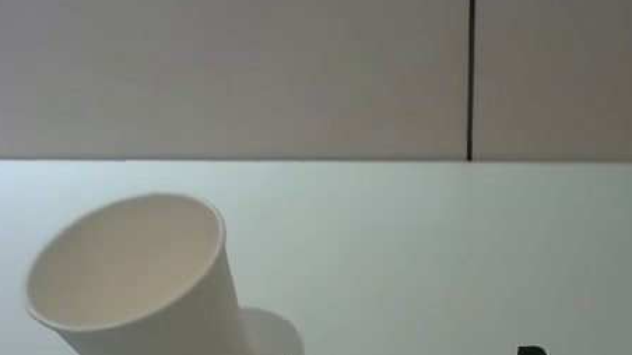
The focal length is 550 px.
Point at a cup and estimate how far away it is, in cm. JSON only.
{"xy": [132, 284], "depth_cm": 29.6}
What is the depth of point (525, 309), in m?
0.361
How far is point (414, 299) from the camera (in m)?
0.371
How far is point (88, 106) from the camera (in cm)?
49.4
